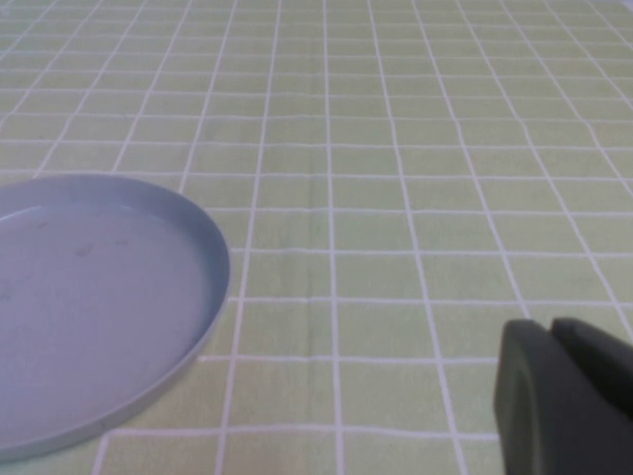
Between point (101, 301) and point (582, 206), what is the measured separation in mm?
302

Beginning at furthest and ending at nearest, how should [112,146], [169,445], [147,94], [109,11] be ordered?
[109,11], [147,94], [112,146], [169,445]

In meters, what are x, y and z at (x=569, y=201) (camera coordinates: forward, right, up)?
(0.416, 0.165, 0.024)

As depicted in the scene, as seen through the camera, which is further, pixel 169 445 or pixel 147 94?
pixel 147 94

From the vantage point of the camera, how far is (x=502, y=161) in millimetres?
454

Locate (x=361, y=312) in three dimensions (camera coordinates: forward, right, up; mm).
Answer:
(331, 24, -40)

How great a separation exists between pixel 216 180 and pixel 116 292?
12.1 centimetres

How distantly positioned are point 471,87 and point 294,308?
313 mm

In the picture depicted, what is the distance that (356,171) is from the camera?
442 millimetres

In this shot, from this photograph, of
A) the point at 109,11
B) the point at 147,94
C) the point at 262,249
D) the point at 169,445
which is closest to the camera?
the point at 169,445

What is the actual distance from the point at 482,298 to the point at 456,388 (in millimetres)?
66

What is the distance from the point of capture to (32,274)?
1.145 feet

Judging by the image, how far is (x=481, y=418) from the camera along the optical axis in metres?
0.279

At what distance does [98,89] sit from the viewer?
53.9cm

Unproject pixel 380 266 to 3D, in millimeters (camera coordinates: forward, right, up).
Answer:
(361, 37, -17)

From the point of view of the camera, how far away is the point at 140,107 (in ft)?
1.691

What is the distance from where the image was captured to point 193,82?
1.818ft

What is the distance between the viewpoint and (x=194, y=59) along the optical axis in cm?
59.3

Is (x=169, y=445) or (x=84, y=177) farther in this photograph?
(x=84, y=177)

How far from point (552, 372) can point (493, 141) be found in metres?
0.412

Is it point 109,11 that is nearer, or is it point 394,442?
point 394,442

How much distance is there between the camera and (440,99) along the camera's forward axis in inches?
20.98

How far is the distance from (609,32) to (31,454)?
657 millimetres
